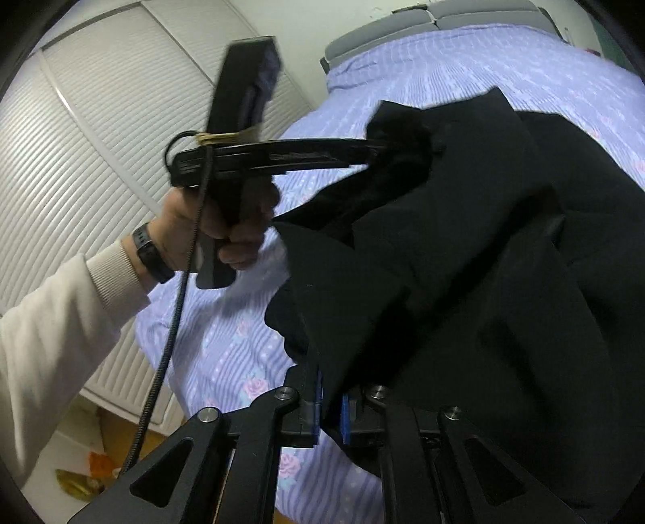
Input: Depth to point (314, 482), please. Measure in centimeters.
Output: 9.5 centimeters
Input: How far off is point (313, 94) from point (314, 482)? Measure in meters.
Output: 2.534 meters
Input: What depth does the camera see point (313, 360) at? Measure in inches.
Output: 3.8 inches
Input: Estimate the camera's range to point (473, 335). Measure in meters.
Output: 0.095 meters
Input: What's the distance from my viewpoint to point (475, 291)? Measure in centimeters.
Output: 10.3 centimeters
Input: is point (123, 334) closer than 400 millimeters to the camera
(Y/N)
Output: N
